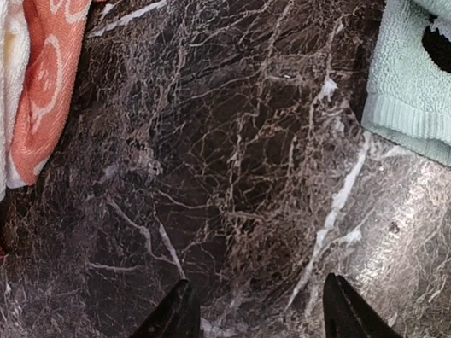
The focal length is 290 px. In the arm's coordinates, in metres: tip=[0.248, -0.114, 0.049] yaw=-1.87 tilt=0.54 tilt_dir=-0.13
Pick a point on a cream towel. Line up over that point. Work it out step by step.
Cream towel: pixel (8, 31)
Where the gripper would land: (269, 259)
Error right in the image ≈ -0.122 m
Error up in the image ≈ 0.109 m
Image right, in the arm's axes = (cos(yaw), sin(yaw)) = (cos(-1.87), sin(-1.87)) = (-0.295, -0.956)
Image up, in the arm's axes = (-sin(yaw), cos(yaw)) = (0.956, -0.295)
Move = error right × image right + error up × image up = -0.122 × (-0.295, -0.956) + 0.109 × (0.956, -0.295) = (0.140, 0.084) m
Goal = tip + move = (0.248, -0.114) + (0.140, 0.084) = (0.388, -0.030) m
Length of the move = √(0.140² + 0.084²) = 0.163 m
Lined up to begin with (within 0.02 m)? 0.163 ≥ 0.02, so no
